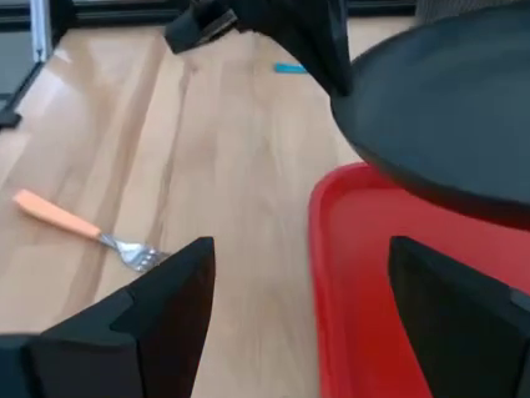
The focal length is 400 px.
Are the gripper fingertips closer than 11 cm to the tray at (359, 320)? Answer yes or no.
No

